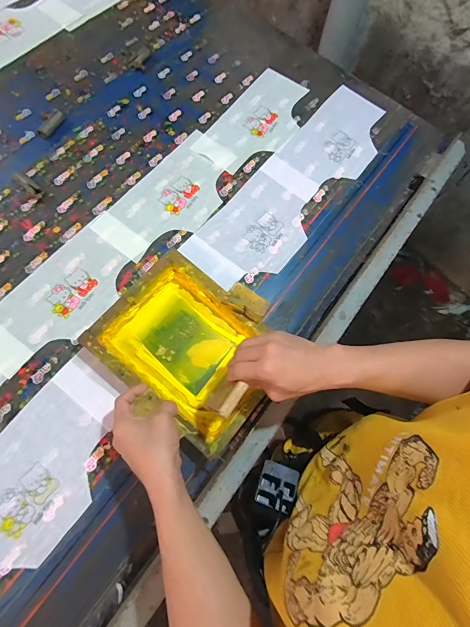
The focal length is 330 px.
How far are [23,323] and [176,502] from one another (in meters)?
0.379

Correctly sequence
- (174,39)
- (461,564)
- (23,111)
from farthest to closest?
1. (174,39)
2. (23,111)
3. (461,564)

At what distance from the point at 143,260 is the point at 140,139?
278 millimetres

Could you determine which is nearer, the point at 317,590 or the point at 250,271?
the point at 317,590

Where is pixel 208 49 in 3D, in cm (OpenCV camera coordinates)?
(-6.2, -62.5, 75.0)

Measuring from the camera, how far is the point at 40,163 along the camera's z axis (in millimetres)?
645

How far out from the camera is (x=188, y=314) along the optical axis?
22.21 inches

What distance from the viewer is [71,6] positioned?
2.542 ft

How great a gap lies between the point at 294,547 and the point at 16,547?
1.235ft

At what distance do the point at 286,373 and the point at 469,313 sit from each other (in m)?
1.591

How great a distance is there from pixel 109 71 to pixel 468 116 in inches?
41.98

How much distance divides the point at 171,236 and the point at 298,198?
26.2 centimetres

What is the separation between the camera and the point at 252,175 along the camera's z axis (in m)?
0.659

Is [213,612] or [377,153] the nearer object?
[213,612]

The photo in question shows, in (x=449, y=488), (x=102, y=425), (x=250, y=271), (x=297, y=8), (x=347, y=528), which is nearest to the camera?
(x=449, y=488)

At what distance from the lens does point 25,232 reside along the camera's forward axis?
0.602 metres

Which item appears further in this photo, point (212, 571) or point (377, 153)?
point (377, 153)

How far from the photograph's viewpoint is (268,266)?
0.598m

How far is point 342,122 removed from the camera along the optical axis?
69.7 cm

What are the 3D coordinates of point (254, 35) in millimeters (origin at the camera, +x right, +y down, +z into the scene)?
(49, -710, 804)

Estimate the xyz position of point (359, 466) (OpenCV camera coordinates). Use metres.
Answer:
(0.143, 0.174, 0.379)

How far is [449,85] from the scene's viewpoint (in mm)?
968

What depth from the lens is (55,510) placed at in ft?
1.577
